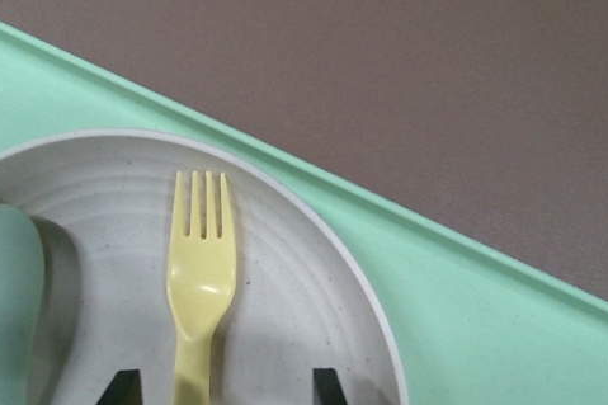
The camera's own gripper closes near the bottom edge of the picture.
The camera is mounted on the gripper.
Query: How does the arm need to move the fingertips, in the gripper frame, to reach the tray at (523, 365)?
Result: right: 4 inches, up: 0 inches and forward: 0 inches
Query: What left/right and up/down correction puts the plate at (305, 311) dead ahead of the jaws?
Result: right: 1 inch and up: 1 inch
Query: The fork within 1 inch of the fingers' ends? Write 1 for yes and 0 for no.
Result: 0
